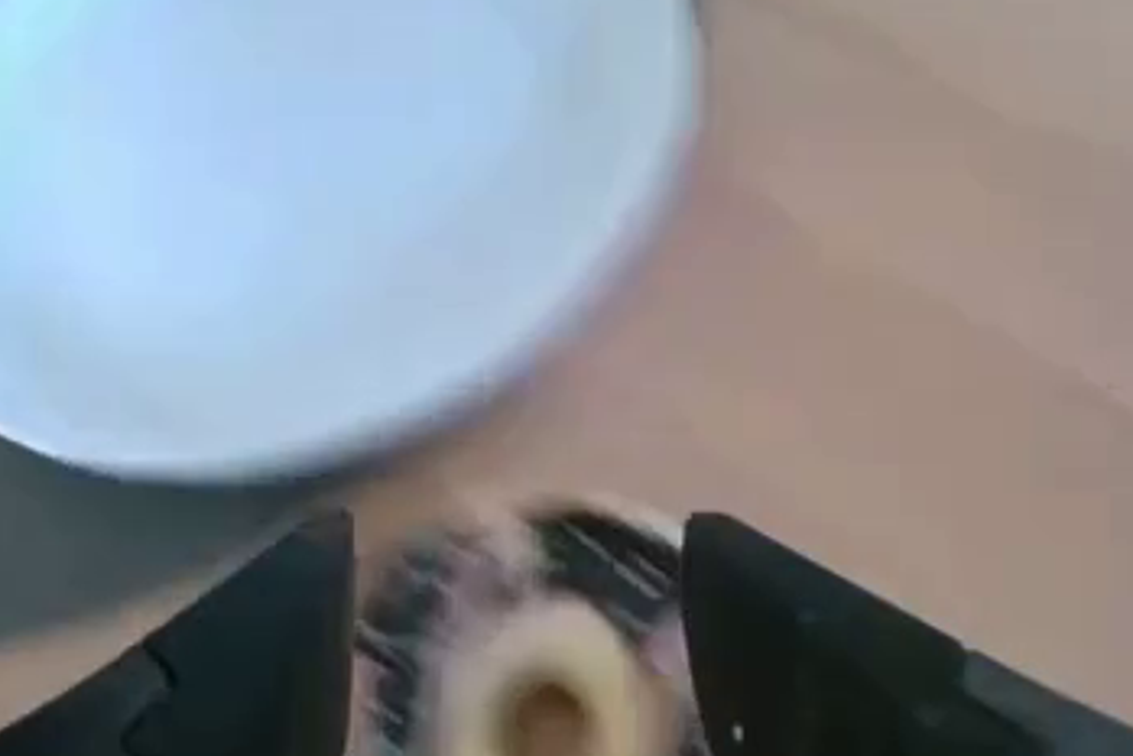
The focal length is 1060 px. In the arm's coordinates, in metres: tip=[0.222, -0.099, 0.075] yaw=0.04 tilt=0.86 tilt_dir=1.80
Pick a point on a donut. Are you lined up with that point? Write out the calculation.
Donut: at (527, 712)
Spot straight below the gripper: (592, 729)
Gap right in the image: about -0.011 m
Gap up in the image: about 0.003 m
Image right, in the arm's axes = (cos(yaw), sin(yaw)) = (cos(0.04), sin(0.04)) = (0.999, 0.040)
Image up, in the arm's axes = (-sin(yaw), cos(yaw)) = (-0.040, 0.999)
Move = gap right * image right + gap up * image up = -0.011 * (0.999, 0.040) + 0.003 * (-0.040, 0.999) = (-0.011, 0.003) m
Goal = tip + move = (0.222, -0.099) + (-0.011, 0.003) = (0.211, -0.096) m
Distance to move = sqrt((-0.011)^2 + 0.003^2) = 0.011 m
Lined up (within 0.02 m)? 0.011 < 0.02, so yes
